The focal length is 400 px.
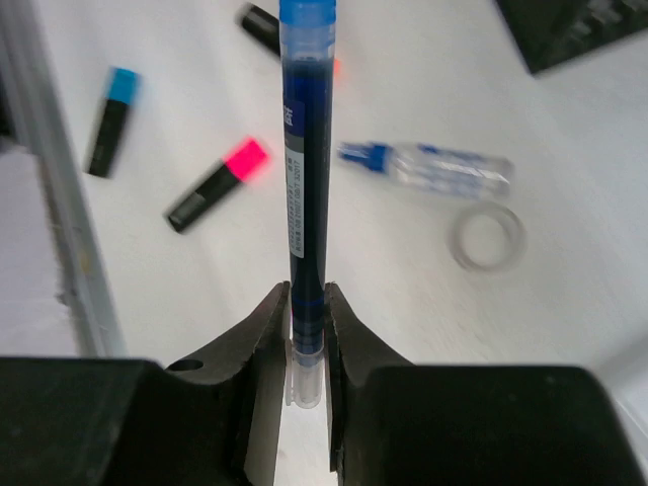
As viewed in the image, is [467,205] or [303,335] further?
[467,205]

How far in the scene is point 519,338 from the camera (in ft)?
0.963

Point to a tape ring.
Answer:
(488, 237)

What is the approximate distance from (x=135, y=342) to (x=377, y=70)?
1.048 ft

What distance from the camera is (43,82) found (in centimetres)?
41.1

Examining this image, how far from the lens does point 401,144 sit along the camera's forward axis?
33.0cm

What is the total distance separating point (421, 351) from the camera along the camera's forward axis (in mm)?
305

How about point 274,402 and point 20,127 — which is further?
point 20,127

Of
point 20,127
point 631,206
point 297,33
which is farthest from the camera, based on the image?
point 20,127

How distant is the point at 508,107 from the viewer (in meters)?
0.319

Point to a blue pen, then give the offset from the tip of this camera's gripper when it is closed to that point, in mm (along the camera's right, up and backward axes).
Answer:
[307, 151], offset (2, 39, 58)

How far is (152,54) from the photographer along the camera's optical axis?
0.388m

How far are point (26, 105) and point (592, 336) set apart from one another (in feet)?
1.851

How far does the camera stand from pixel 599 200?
297 millimetres

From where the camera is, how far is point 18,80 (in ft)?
1.367

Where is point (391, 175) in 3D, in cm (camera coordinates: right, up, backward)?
(5.3, 5.8, -31.3)

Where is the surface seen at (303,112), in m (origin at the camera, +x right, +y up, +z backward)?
(-0.005, 0.029, -0.084)

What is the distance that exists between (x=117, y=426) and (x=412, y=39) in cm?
37.8

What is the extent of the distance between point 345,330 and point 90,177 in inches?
14.80
